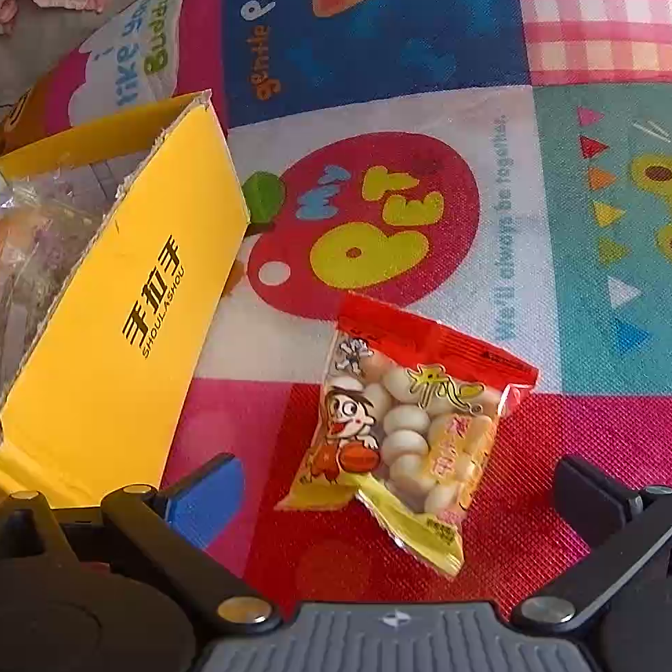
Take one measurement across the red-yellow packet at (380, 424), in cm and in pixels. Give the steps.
Physical size ≈ 5.5 cm
Endpoints: (320, 400), (485, 465)
Size in pixels = sqrt((485 - 320)^2 + (465 - 400)^2) = 177 px
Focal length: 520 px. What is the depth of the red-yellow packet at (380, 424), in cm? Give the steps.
Depth = focal length * physical size / size in pixels = 520 * 5.5 / 177 = 16.2 cm
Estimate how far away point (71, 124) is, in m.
0.341
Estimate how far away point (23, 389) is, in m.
0.109
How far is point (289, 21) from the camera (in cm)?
28.7
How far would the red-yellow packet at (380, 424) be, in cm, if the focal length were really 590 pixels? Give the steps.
Depth = focal length * physical size / size in pixels = 590 * 5.5 / 177 = 18.3 cm
